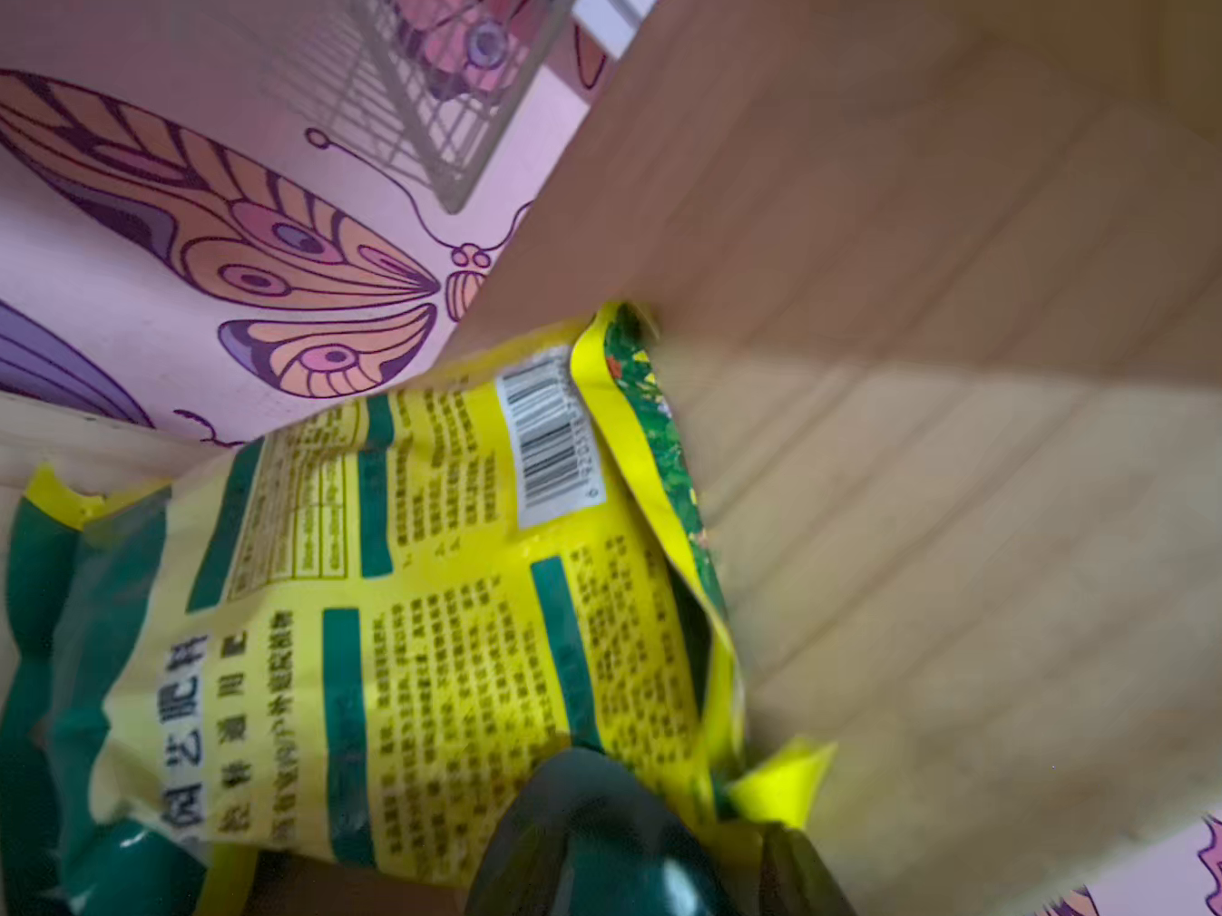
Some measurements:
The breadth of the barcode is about 1.6 centimeters.
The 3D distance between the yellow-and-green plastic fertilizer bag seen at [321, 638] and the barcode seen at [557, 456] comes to 5.2 centimeters.
